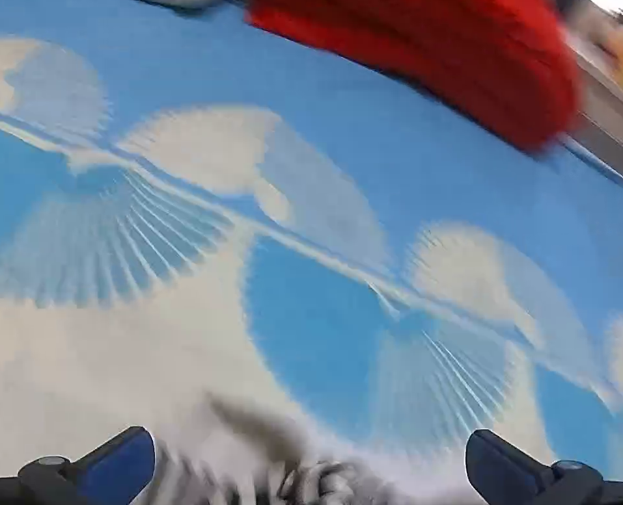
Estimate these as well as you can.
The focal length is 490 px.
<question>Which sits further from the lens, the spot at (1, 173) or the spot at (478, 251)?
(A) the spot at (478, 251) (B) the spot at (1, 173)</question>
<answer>A</answer>
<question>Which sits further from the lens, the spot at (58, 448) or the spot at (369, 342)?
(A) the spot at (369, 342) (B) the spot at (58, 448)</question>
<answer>A</answer>
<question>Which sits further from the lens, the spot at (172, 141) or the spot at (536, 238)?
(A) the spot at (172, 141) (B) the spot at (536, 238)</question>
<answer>B</answer>
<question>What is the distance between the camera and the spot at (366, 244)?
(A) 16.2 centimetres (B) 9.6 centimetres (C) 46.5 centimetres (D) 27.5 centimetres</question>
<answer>C</answer>
